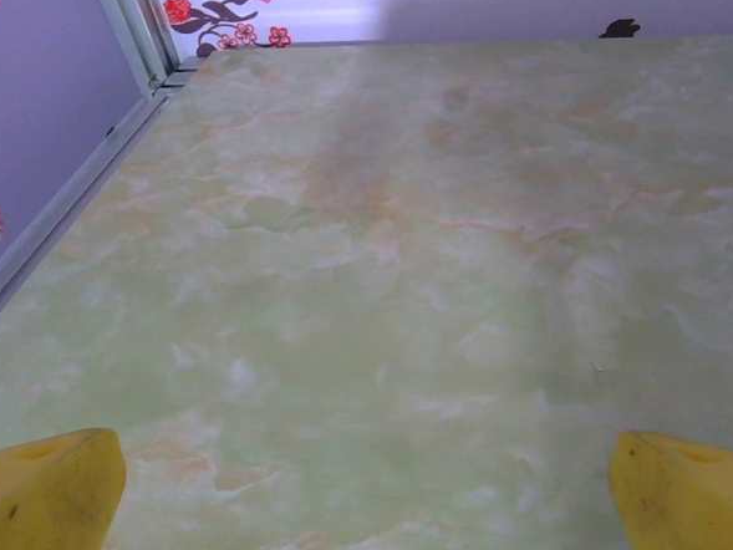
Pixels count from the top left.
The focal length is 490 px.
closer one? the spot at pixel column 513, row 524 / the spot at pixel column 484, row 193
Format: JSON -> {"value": "spot at pixel column 513, row 524"}
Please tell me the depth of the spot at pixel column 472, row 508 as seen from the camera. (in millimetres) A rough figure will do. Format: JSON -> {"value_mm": 156}
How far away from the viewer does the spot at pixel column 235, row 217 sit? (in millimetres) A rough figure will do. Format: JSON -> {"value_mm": 268}
